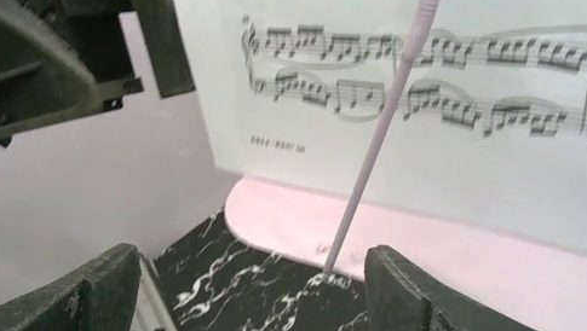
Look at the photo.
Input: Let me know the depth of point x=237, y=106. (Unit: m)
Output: 0.203 meters.
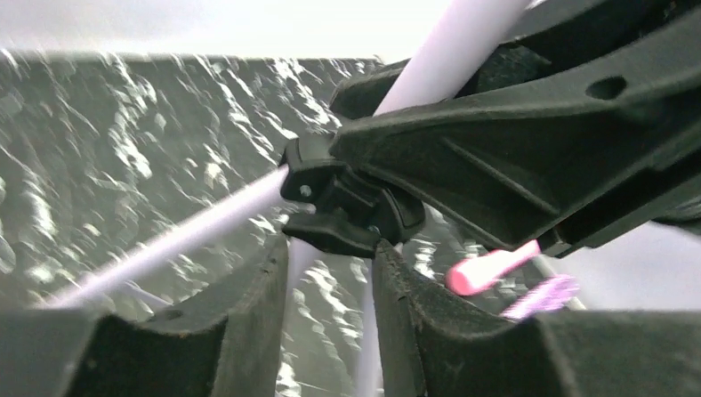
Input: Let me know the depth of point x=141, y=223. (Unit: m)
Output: 0.384 meters.
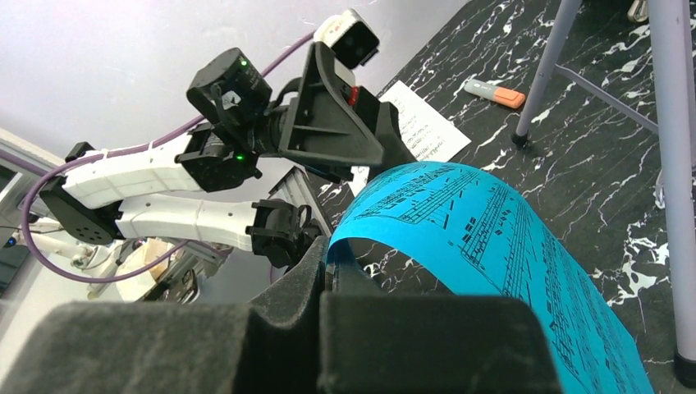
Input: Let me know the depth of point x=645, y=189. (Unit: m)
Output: 0.355 meters.
